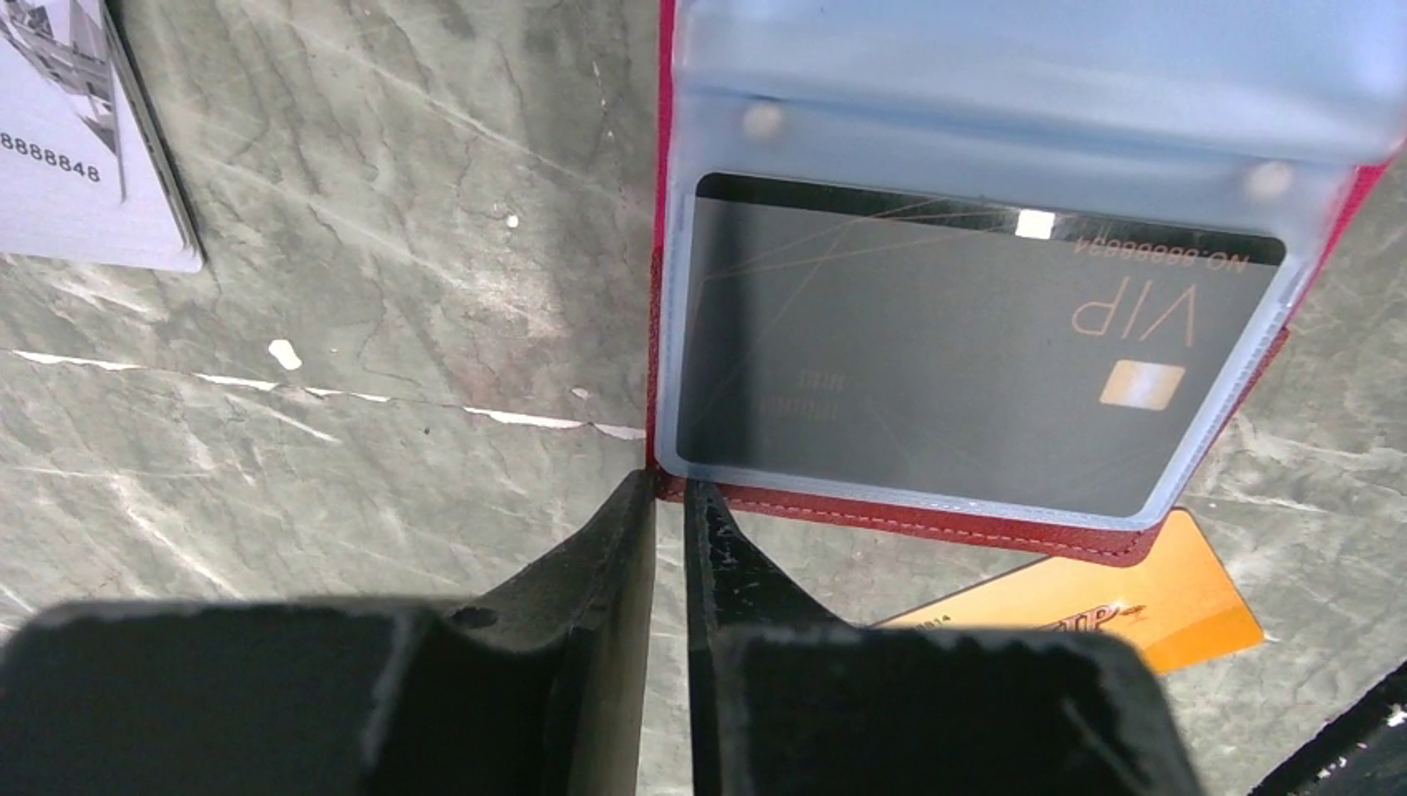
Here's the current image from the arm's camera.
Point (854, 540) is 0.0 cm above the table.
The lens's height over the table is 11.3 cm.
